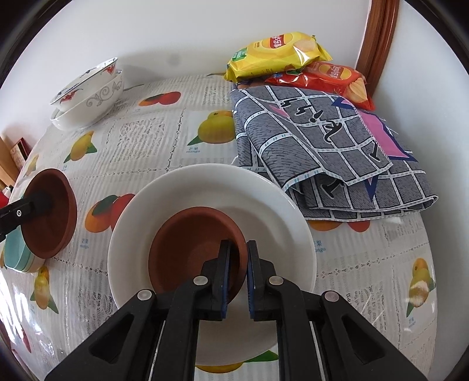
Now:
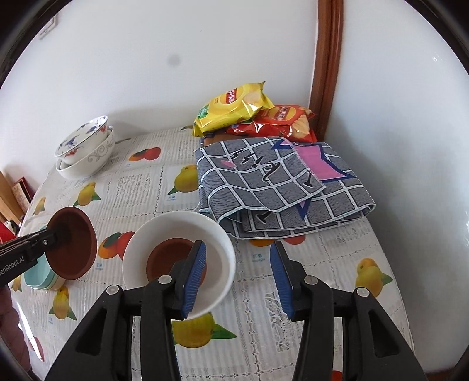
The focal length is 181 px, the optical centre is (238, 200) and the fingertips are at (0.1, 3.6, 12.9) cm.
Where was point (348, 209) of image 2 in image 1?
[416, 198]
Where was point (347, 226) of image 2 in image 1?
[405, 216]
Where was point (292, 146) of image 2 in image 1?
[355, 108]
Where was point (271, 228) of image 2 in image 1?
[340, 207]
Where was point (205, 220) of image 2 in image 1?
[254, 181]
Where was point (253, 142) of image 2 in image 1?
[308, 93]
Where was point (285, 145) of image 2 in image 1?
[347, 105]
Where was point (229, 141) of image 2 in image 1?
[276, 87]
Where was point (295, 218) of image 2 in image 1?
[364, 197]
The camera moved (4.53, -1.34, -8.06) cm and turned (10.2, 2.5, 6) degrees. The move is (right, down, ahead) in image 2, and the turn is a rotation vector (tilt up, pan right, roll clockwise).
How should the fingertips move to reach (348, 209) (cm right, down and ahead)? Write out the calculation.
In image 1: (416, 198)
Lens distortion: too large to triangulate
Depth ≈ 22.2 cm
Right of the camera ≈ 15.6 cm
Down from the camera ≈ 1.4 cm
Offset = (right, down, depth) − fingertips = (15.6, 1.4, 22.2) − (0.1, 3.6, 12.9) = (15.5, -2.2, 9.3) cm
Between the fingers? no
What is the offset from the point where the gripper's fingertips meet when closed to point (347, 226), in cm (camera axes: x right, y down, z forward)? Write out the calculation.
In image 1: (405, 216)
Lens distortion: too large to triangulate
Depth ≈ 25.0 cm
Right of the camera ≈ 17.5 cm
Down from the camera ≈ 4.2 cm
Offset = (right, down, depth) − fingertips = (17.5, 4.2, 25.0) − (0.1, 3.6, 12.9) = (17.4, 0.6, 12.1) cm
Between the fingers? no
